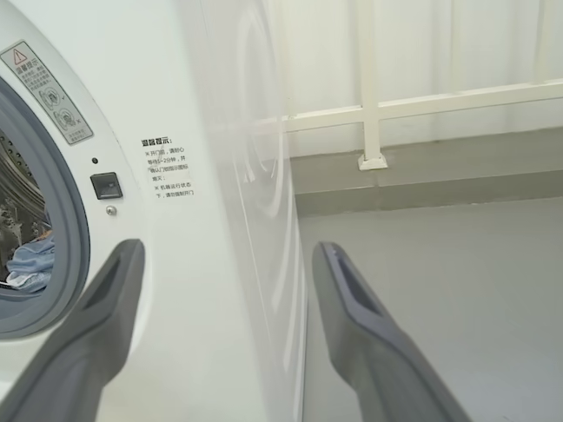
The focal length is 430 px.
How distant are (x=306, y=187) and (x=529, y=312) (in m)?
0.509

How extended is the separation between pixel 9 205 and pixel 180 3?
0.555 metres

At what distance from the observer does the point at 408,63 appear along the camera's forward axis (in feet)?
3.387

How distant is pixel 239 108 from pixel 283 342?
0.279 m

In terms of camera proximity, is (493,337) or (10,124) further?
(493,337)

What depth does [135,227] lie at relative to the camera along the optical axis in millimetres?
333

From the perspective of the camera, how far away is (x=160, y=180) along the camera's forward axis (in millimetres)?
290

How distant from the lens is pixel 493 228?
955 millimetres

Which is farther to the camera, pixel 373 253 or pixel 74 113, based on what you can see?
pixel 373 253

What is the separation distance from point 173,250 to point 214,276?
0.038 m

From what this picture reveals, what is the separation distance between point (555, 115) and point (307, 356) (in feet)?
2.903

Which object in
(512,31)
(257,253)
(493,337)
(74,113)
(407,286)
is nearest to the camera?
(74,113)

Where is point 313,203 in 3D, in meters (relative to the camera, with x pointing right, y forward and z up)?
(0.073, 1.063, 0.018)

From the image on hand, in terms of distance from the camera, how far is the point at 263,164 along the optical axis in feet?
1.472

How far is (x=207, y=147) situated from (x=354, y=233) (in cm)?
77.1

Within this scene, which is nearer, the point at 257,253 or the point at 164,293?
the point at 164,293

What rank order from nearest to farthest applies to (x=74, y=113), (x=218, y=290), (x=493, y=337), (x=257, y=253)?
(x=74, y=113), (x=218, y=290), (x=257, y=253), (x=493, y=337)

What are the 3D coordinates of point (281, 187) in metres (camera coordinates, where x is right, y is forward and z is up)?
(-0.002, 0.568, 0.030)

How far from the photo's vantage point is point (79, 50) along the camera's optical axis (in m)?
0.247

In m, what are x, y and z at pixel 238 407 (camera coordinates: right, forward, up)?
(-0.041, 0.402, -0.183)

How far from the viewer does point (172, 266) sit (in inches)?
12.88

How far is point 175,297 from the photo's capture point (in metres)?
0.343

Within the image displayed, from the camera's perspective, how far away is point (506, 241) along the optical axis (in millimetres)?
913
